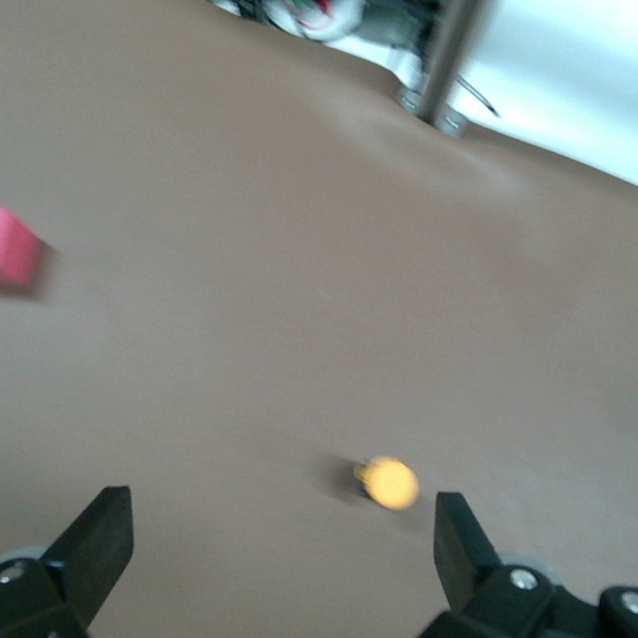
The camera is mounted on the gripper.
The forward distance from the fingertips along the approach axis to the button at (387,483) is 0.242 metres.
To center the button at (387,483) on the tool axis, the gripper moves 0.067 metres to the right and 0.086 metres down.
